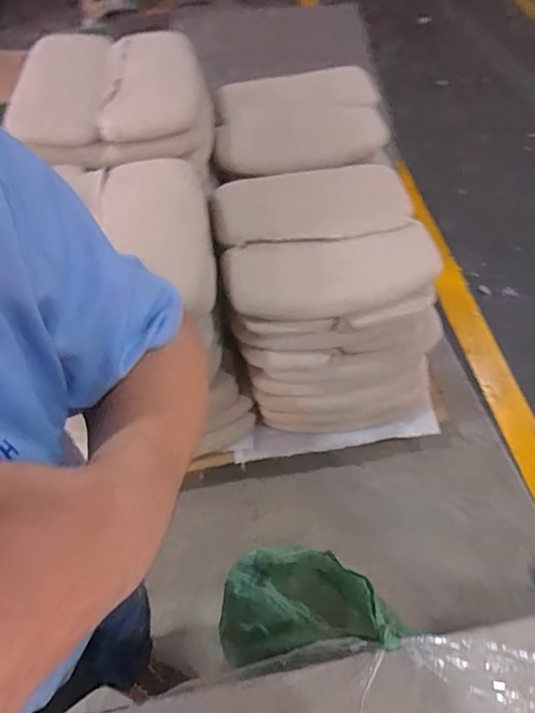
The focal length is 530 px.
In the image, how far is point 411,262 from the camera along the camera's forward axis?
1.109m

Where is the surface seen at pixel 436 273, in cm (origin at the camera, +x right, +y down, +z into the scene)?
(35.0, -17.3, 109.0)

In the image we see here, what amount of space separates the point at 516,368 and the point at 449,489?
59.1 centimetres

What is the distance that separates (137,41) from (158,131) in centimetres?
29.6

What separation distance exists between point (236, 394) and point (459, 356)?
2.575 feet

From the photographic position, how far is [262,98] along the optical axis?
58.06 inches

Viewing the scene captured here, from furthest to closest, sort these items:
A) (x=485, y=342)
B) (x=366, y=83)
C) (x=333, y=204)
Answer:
(x=485, y=342) > (x=366, y=83) > (x=333, y=204)

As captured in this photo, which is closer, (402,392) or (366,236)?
(366,236)

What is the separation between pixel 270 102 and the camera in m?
1.489

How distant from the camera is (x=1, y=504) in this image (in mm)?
178

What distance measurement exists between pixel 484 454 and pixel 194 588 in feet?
2.844

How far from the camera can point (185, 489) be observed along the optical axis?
57.61 inches

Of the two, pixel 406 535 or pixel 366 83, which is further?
pixel 366 83

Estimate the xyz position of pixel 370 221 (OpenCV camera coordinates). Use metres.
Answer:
(0.232, -0.305, 1.187)

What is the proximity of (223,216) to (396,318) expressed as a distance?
456 millimetres

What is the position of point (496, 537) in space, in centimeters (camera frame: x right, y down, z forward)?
(58.7, 46.6, 135.3)

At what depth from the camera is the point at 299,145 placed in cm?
147.7

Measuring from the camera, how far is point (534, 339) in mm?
1800

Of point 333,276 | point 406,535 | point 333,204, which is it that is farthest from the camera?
point 406,535

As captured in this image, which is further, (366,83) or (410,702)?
(366,83)

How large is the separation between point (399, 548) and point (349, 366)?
19.80 inches

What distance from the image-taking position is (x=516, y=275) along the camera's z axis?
2005 mm

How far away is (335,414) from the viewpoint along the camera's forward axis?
4.487ft
